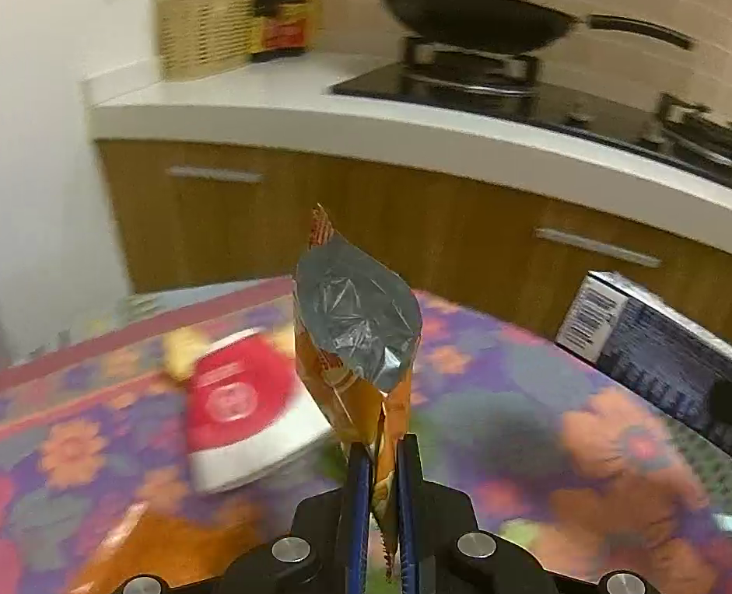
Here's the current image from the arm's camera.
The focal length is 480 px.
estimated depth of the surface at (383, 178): 53.4 centimeters
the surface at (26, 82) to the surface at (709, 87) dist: 123.2 centimeters
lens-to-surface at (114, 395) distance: 30.0 centimeters
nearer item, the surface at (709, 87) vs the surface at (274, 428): the surface at (274, 428)
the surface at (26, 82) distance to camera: 45.5 centimeters
